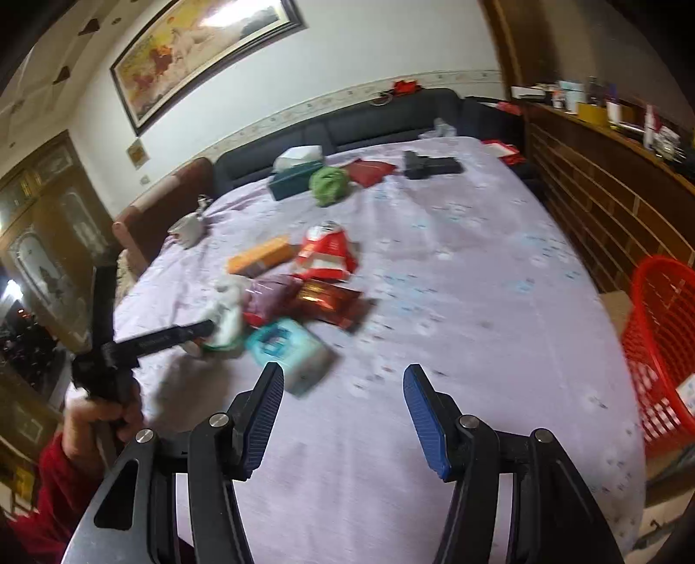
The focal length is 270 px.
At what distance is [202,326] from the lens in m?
0.277

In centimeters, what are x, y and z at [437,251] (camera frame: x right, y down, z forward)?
(10.9, -5.6, 29.1)

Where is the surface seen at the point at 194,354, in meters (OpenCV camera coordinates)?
(-0.177, 0.065, 0.279)

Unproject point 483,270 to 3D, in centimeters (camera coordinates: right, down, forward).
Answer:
(14.4, -3.0, 24.6)

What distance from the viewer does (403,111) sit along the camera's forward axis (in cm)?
120.0

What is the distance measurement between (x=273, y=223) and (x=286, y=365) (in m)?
0.361

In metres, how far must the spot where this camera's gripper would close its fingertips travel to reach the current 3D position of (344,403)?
0.081

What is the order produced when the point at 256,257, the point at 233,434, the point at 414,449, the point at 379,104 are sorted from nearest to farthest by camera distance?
the point at 233,434, the point at 414,449, the point at 256,257, the point at 379,104

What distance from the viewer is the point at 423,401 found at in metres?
0.088

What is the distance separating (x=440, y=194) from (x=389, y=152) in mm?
281

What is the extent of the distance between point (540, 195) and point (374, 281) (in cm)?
104.6

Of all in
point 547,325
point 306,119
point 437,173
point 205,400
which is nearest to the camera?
point 547,325

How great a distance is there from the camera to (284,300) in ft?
0.864

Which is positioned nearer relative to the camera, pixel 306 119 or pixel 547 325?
pixel 547 325

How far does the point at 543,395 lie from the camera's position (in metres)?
0.143

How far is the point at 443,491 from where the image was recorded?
0.127 m

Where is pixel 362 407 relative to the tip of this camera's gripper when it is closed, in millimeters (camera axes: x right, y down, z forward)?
(14, 45, 61)

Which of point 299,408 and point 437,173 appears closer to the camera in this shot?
point 299,408

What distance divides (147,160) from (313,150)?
2566 mm

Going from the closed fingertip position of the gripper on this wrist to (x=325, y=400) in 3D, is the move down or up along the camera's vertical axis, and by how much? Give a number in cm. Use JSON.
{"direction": "down", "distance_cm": 4.5}

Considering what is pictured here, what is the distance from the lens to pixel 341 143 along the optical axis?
1391 mm

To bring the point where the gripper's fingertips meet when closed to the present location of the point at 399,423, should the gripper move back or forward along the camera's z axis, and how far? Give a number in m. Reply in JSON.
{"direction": "forward", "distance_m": 0.043}

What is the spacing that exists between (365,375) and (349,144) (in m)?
1.532

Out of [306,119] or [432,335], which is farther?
[306,119]

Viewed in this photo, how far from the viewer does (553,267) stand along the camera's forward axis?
0.212 metres

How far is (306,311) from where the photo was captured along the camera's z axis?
0.266m

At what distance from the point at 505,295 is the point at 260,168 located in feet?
5.880
